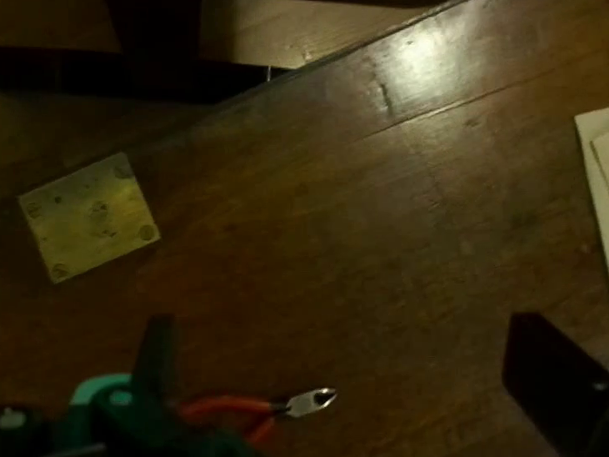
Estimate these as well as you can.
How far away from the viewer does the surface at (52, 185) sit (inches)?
16.1 inches.
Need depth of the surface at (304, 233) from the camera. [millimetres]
445 millimetres.
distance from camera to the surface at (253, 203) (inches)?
17.3 inches.
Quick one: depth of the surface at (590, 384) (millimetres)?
133 millimetres.
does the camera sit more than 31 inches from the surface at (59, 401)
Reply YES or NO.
NO.
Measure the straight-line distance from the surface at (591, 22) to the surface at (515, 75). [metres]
0.068 metres.
